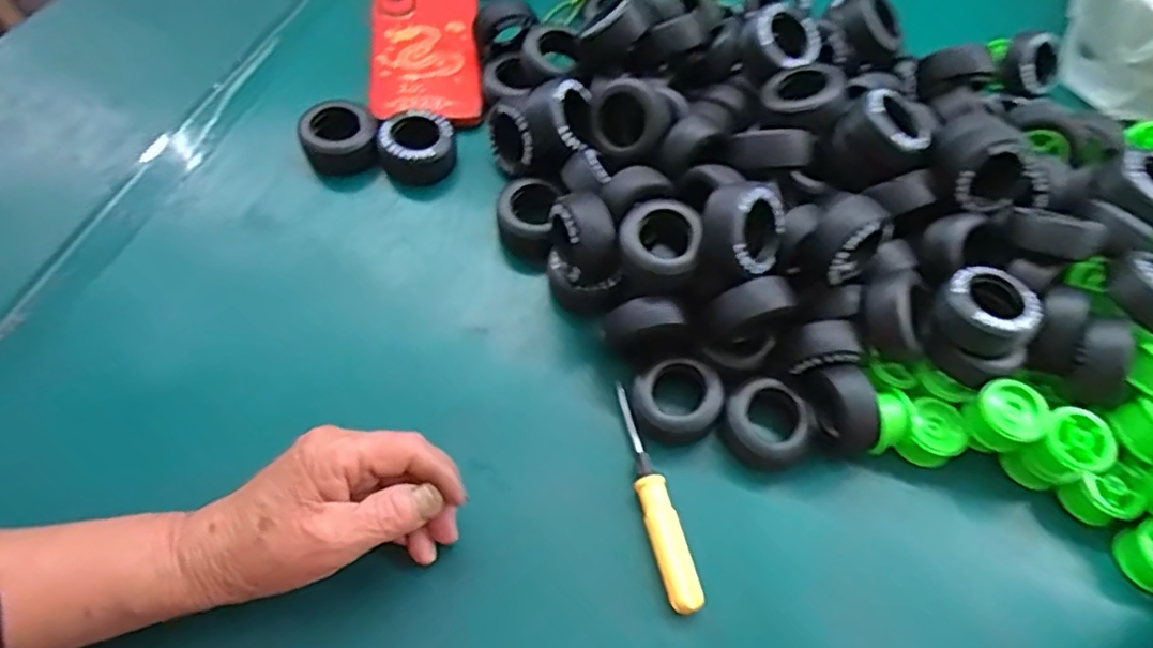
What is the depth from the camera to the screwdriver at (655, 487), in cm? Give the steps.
Edge pixels: (617, 384), (691, 614)
Actual size across the view ~ 12.6 cm
Apparent size = sqrt((691 - 617)**2 + (614 - 384)**2) = 242 px
Focal length ~ 690 px
Distance = focal length * actual size / apparent size = 690 * 12.6 / 242 = 35.9 cm
